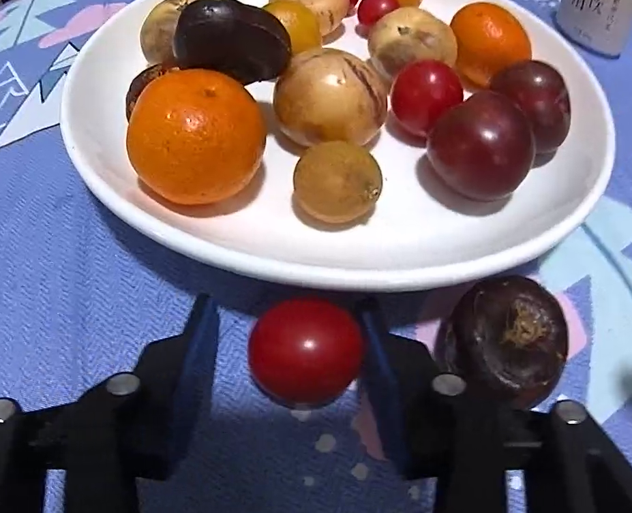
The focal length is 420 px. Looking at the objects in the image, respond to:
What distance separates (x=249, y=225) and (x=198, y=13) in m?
0.074

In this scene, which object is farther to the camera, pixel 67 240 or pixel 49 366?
pixel 67 240

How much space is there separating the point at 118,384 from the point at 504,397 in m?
0.096

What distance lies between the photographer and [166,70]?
161 mm

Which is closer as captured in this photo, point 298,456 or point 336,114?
point 298,456

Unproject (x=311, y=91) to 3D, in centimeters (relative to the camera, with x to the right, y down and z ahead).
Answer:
(-0.1, -5.8, 14.0)

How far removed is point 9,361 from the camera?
11.9 cm

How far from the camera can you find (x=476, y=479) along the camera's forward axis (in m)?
0.059

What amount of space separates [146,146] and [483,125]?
10.9 cm

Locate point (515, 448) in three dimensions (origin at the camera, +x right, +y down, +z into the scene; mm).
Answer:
(39, 38, 69)

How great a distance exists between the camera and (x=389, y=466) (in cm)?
11.0

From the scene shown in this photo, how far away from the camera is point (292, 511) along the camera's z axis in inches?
4.03

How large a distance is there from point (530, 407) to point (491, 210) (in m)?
0.075

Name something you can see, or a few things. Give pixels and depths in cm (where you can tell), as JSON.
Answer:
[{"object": "dark round fruit", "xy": [509, 340], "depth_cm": 10.8}, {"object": "red tomato", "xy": [306, 351], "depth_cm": 10.2}, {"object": "white plate", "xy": [427, 259]}]

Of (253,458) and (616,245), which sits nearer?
(253,458)

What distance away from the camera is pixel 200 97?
0.391 ft

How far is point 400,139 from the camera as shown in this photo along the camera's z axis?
0.561ft

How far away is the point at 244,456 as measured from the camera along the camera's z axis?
111 mm
